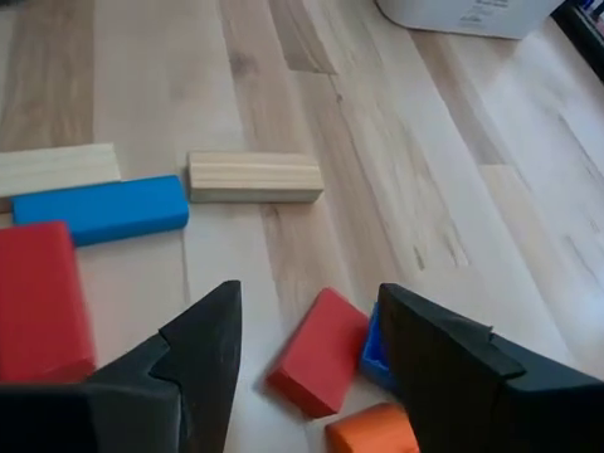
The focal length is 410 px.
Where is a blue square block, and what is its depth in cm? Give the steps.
Pixel: (112, 212)
Edge pixels: (97, 185), (105, 240)
Apparent size = sqrt((105 - 97)^2 + (240 - 185)^2) = 56 px
Real size: about 2.6 cm
Distance from the camera = focal length * real size / apparent size = 410 * 2.6 / 56 = 19.0 cm
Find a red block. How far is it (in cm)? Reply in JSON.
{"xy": [39, 334], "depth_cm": 14.5}
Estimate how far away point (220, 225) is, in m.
0.220
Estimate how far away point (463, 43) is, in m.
0.387
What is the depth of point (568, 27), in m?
0.459
